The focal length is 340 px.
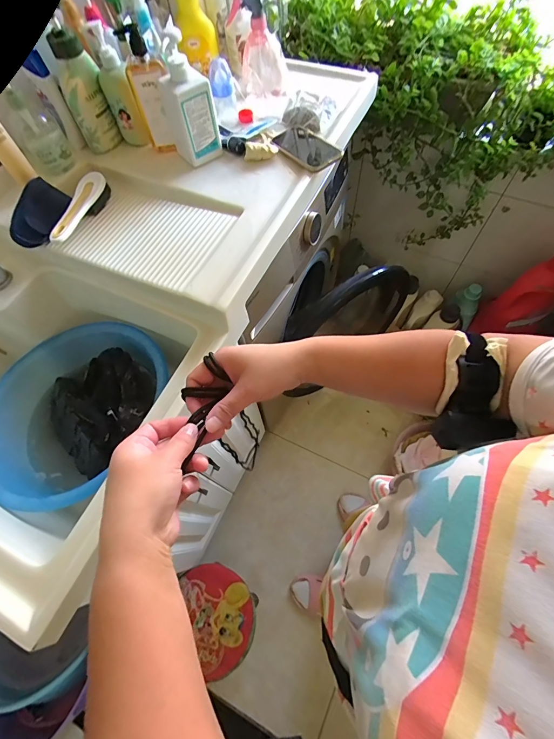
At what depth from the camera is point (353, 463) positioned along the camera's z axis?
4.411 feet

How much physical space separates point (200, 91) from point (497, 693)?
80.4 cm

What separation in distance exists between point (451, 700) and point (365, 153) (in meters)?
1.199

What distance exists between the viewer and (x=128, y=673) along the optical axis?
0.193 metres

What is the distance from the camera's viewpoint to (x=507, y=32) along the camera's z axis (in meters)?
0.876

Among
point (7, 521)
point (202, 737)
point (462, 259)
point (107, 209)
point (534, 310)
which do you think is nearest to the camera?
point (202, 737)

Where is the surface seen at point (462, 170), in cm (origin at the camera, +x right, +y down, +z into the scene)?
(54.0, -58.0, 100.3)

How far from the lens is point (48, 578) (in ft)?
1.444

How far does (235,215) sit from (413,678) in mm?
661

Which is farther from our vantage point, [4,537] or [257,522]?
[257,522]

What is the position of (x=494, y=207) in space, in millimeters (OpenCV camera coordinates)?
(729, -543, 1156)

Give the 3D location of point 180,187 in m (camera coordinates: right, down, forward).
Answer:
(-0.191, -0.360, 0.681)

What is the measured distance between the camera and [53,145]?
66.3 centimetres

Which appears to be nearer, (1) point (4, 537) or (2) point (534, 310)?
(1) point (4, 537)

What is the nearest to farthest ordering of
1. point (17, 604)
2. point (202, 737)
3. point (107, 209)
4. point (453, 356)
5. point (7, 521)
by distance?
1. point (202, 737)
2. point (453, 356)
3. point (17, 604)
4. point (7, 521)
5. point (107, 209)

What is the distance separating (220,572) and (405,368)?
39.21 inches

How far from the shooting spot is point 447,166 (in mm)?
1011

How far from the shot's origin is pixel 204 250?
613mm

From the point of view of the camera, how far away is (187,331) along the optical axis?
25.13 inches

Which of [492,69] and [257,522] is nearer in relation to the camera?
[492,69]

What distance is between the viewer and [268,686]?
1055mm

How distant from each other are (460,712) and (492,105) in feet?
4.024

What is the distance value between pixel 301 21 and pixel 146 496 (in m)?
1.238
